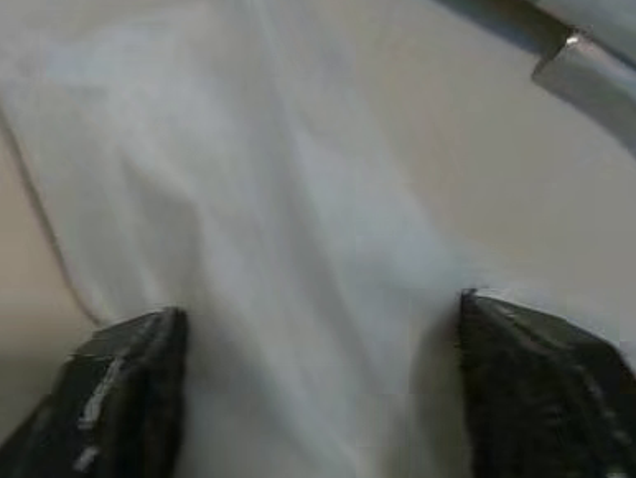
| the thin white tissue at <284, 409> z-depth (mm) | 89 |
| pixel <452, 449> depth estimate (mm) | 93 |
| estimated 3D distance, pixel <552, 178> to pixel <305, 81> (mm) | 46 |
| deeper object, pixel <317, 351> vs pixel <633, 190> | pixel <633, 190> |
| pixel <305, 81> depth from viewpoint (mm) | 115 |
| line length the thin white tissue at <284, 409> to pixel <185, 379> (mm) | 15 |
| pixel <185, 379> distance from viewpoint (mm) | 92 |
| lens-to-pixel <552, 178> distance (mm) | 122 |
